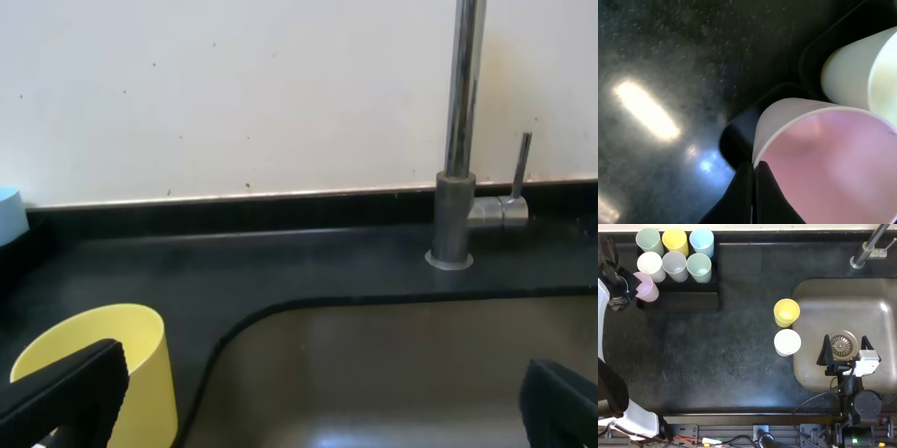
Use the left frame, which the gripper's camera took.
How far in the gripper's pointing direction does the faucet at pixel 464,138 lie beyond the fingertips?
29.4 centimetres.
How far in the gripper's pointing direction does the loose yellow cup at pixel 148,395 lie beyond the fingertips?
8.0 centimetres.
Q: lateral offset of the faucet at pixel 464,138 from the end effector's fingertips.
12.1 centimetres right, approximately.
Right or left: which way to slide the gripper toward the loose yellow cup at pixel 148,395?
Left, judging by the image.
